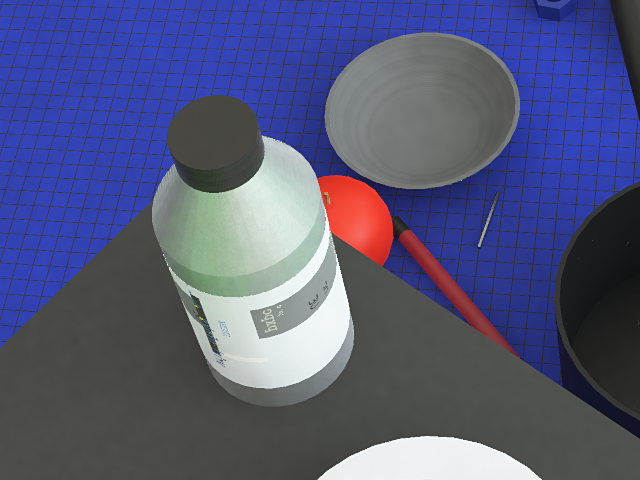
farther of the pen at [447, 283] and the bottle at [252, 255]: The pen
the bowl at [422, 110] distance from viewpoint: 111.6 cm
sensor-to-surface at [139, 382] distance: 65.4 cm
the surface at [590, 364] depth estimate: 99.7 cm
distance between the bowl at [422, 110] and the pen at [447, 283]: 14.0 cm
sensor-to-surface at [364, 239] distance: 100.8 cm
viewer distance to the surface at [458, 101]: 111.6 cm
